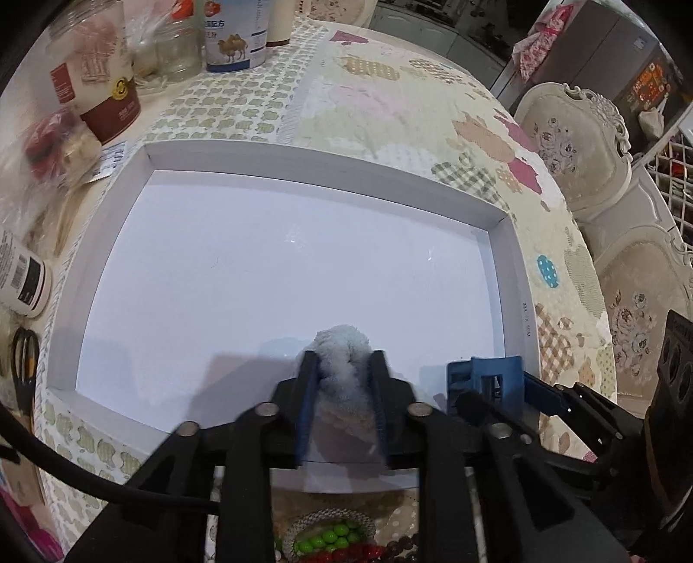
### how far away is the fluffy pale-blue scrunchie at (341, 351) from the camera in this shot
approx. 0.114 m

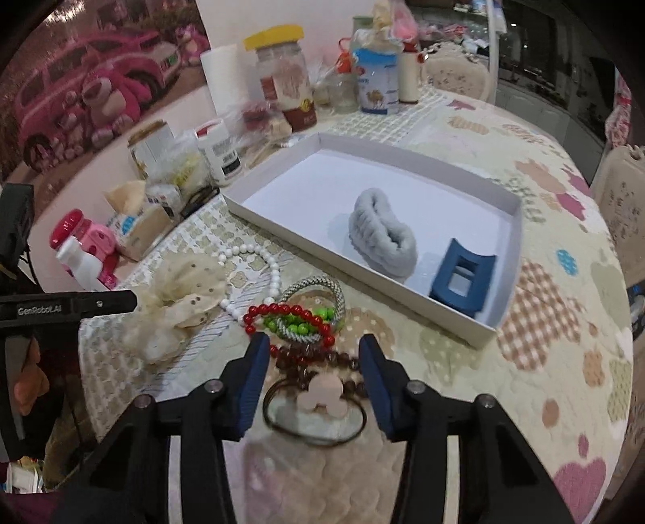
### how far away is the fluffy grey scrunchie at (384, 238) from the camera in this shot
approx. 0.192 m

